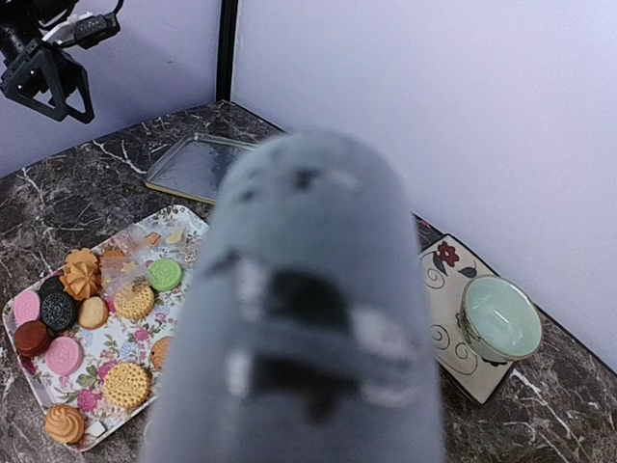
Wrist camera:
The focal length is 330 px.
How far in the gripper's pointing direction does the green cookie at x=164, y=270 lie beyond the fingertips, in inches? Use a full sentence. Counting only the direction the gripper points, the green cookie at x=164, y=270 is ahead of the jaw tips by 10.0 inches.
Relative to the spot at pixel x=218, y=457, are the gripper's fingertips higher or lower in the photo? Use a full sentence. In the photo, the gripper's fingertips appear higher than the spot at pixel x=218, y=457.
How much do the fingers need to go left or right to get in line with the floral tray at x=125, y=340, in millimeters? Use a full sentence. Lining my fingers up with the floral tray at x=125, y=340 takes a sideways move of 187 millimeters to the left.
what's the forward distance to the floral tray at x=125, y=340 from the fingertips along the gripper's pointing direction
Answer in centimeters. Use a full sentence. Along the gripper's pointing direction, the floral tray at x=125, y=340 lies ahead of the fingertips by 16.5 centimeters.
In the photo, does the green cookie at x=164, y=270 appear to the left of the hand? Yes
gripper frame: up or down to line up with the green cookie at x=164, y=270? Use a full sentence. In the gripper frame, pointing straight at the green cookie at x=164, y=270 requires the gripper to move down.
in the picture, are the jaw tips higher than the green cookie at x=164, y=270 No.
